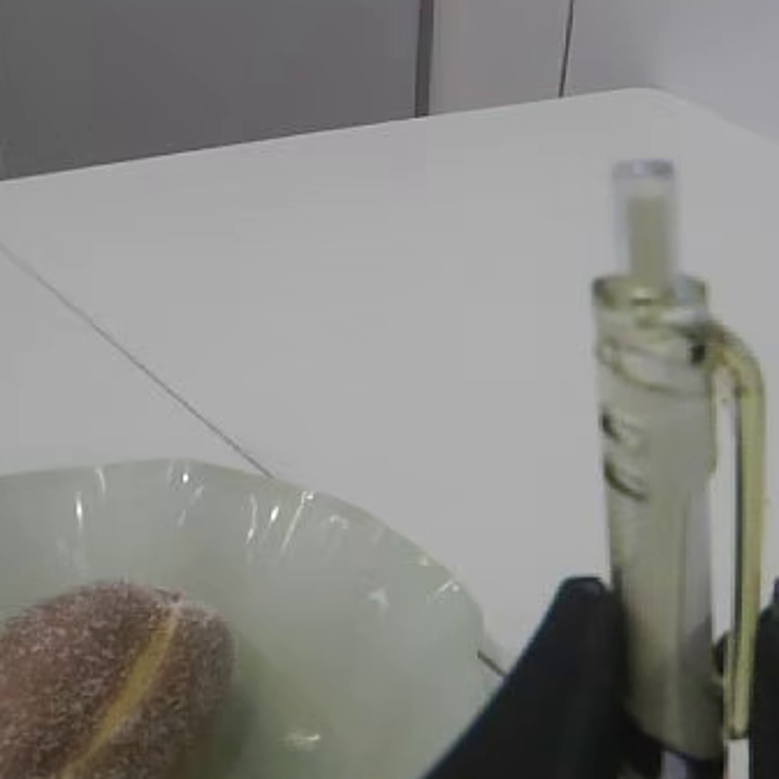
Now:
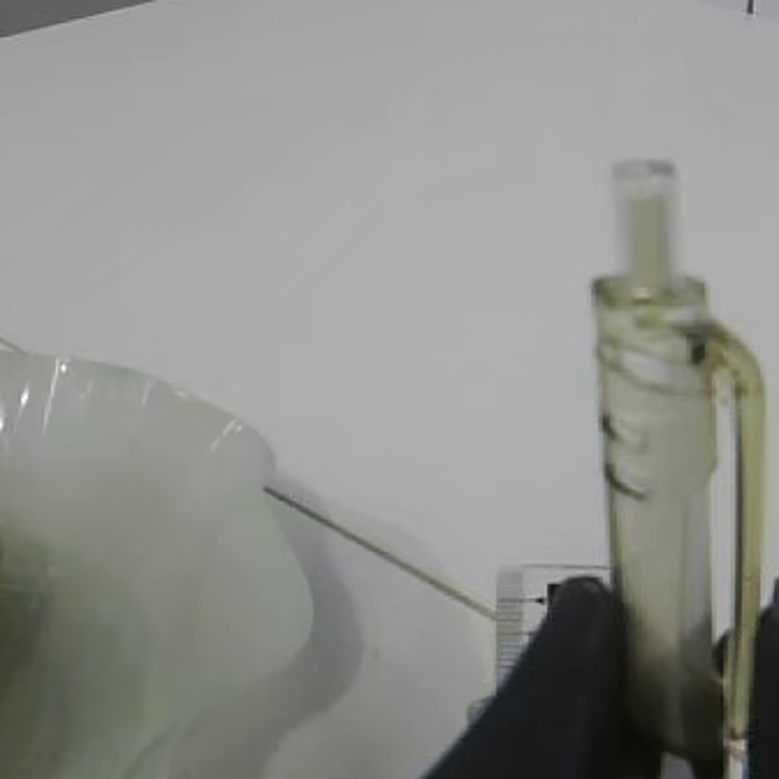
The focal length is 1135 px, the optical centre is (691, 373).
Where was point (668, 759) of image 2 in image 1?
moved
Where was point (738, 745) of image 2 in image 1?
moved
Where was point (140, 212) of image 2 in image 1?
[358, 334]
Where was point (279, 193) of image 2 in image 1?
[479, 332]
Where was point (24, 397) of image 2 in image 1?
[271, 523]
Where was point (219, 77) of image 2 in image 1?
[433, 208]
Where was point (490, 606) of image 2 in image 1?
out of view
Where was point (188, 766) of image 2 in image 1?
out of view
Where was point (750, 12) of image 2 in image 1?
out of view
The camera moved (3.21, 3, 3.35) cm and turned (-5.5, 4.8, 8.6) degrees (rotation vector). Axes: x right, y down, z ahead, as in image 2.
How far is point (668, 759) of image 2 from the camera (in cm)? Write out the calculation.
Match in image 1: it moved, so can't triangulate
Depth ≈ 11.3 cm
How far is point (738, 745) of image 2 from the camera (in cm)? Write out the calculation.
Match in image 1: it moved, so can't triangulate
Depth ≈ 12.1 cm
